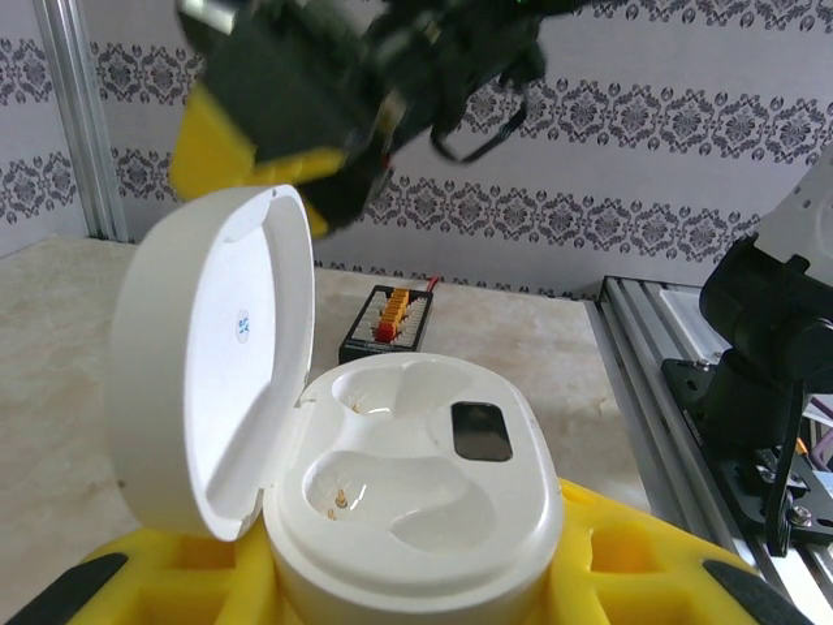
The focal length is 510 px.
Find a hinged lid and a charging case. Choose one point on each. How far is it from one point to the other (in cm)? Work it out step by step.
Hinged lid: at (210, 353), depth: about 6.9 cm
Charging case: at (417, 488), depth: about 6.6 cm
Offset in the image plane: about 3.3 cm
Depth offset = 6.9 - 6.6 = 0.3 cm
Distance = sqrt(offset in the image plane^2 + depth offset^2) = sqrt(3.3^2 + 0.3^2) = 3.3 cm
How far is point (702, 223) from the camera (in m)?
0.638
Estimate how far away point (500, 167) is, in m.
0.647
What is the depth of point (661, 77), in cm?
57.5
